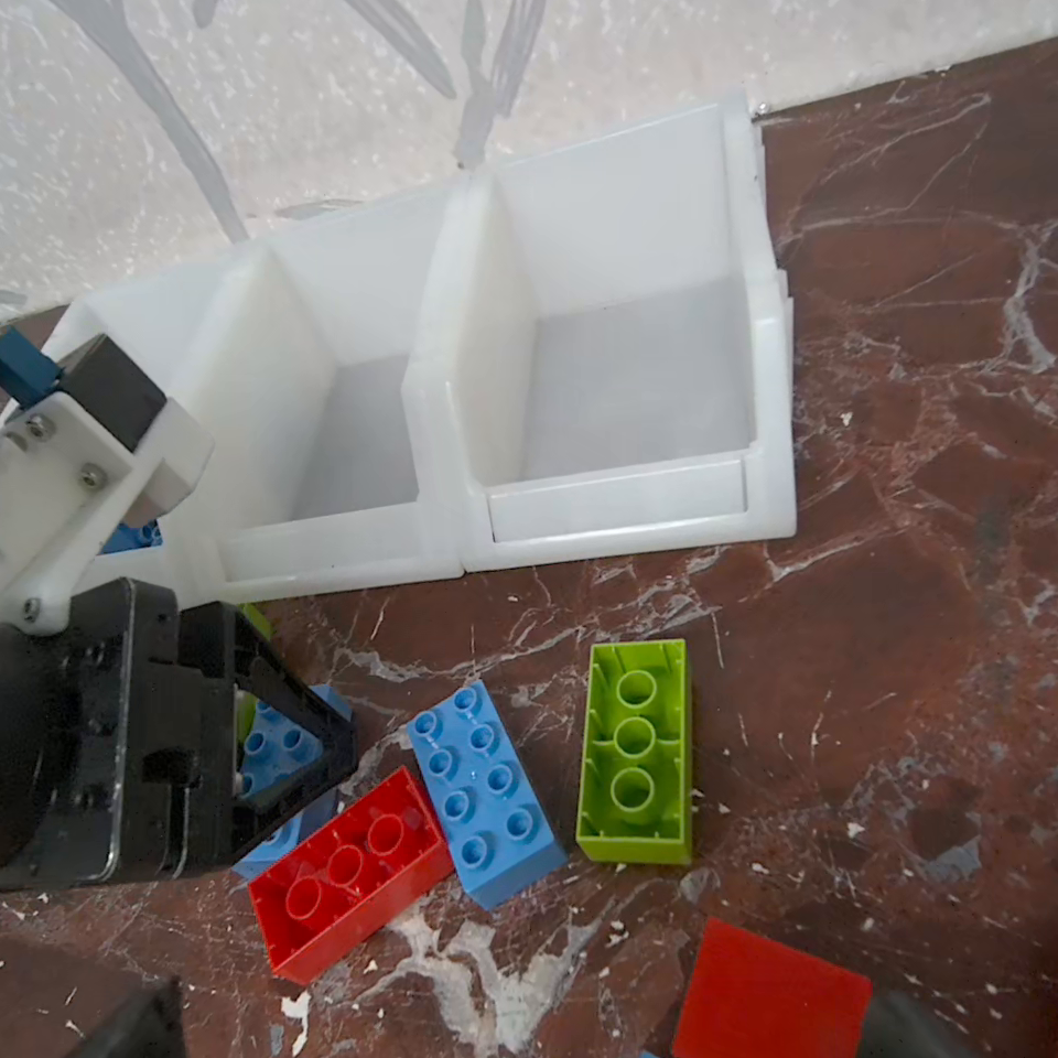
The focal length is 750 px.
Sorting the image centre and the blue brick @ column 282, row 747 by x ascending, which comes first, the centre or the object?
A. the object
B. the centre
A
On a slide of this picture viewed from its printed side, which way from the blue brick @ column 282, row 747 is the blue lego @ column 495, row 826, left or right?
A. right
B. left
A
